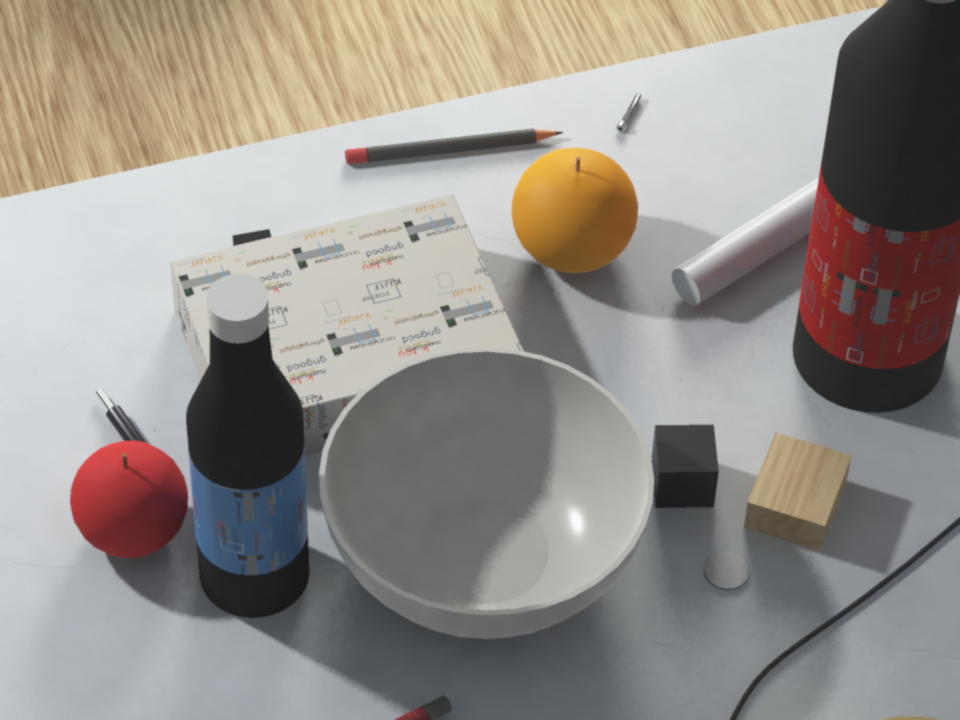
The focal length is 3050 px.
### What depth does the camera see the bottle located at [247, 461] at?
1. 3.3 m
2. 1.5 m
2. 1.5 m

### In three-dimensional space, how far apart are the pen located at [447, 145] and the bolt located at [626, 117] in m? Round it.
0.1 m

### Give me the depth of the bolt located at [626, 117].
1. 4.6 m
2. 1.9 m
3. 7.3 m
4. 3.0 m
2. 1.9 m

